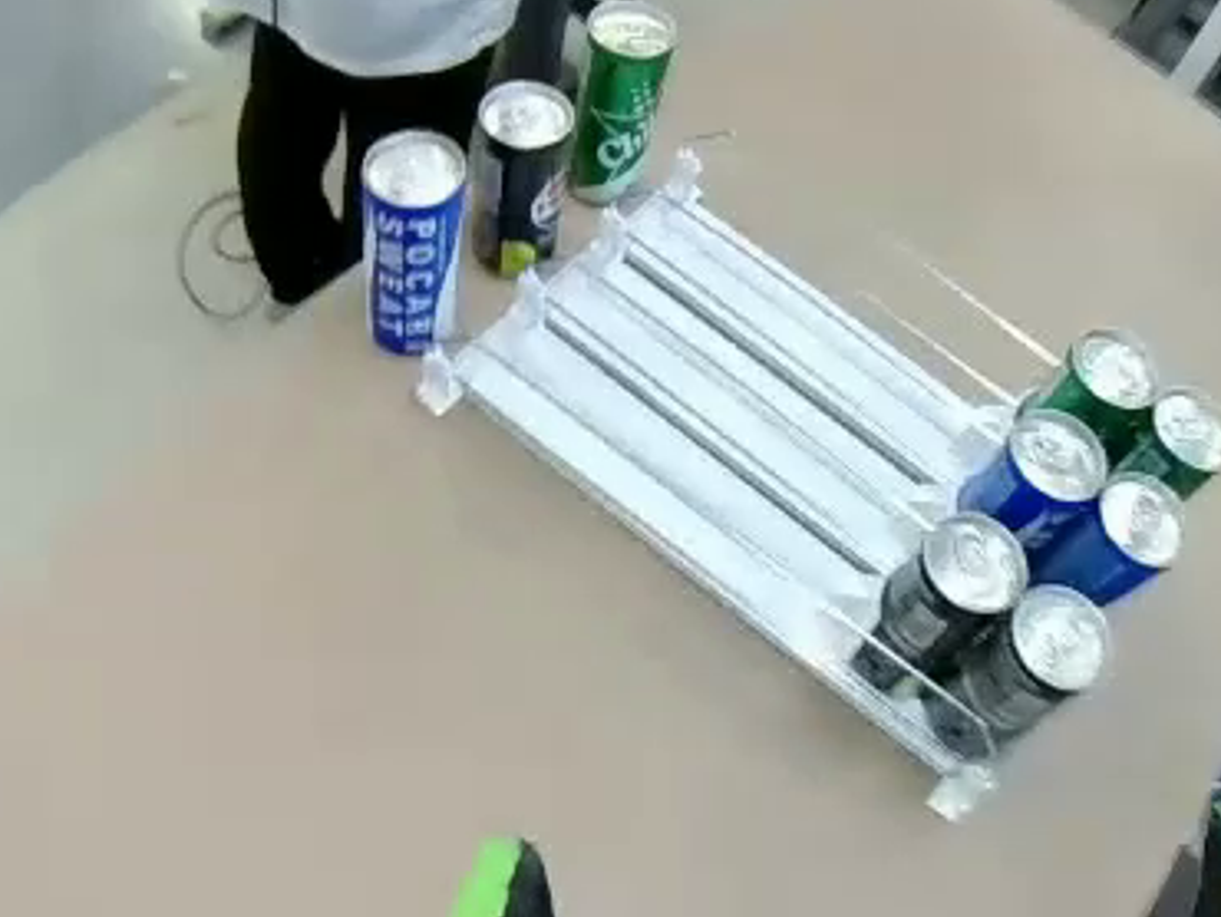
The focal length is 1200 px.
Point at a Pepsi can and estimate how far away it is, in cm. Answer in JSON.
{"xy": [1123, 542], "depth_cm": 56.0}
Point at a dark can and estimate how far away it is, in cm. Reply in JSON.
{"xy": [529, 120], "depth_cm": 61.9}
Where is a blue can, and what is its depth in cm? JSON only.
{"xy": [410, 169], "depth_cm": 56.5}
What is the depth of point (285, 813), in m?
0.529
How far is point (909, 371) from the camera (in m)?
0.749
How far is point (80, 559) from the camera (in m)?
0.553
